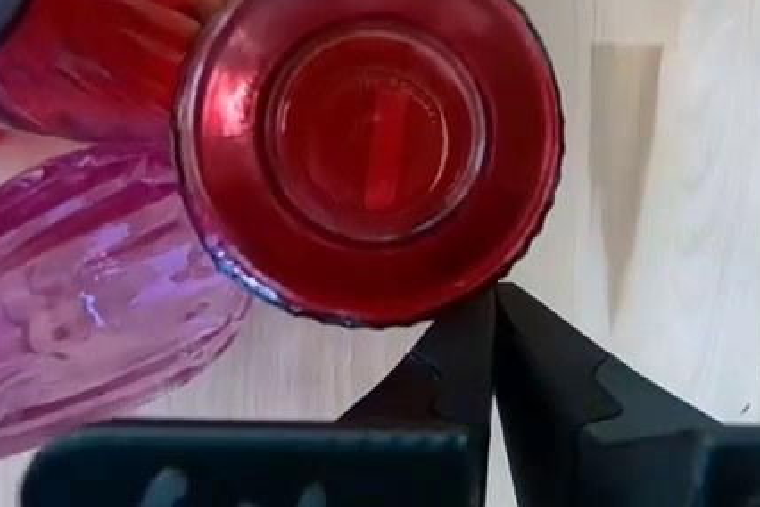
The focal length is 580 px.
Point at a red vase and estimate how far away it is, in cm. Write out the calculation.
Position in the image: (366, 127)
Opposite edges: (172, 132), (562, 132)
Apparent size = 562 - 172 = 390 px
Actual size ≈ 6.1 cm
Distance from the camera = focal length · actual size / apparent size = 580 · 6.1 / 390 = 9.1 cm
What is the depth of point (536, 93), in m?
0.092
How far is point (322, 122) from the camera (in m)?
0.089
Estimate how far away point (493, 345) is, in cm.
7.9
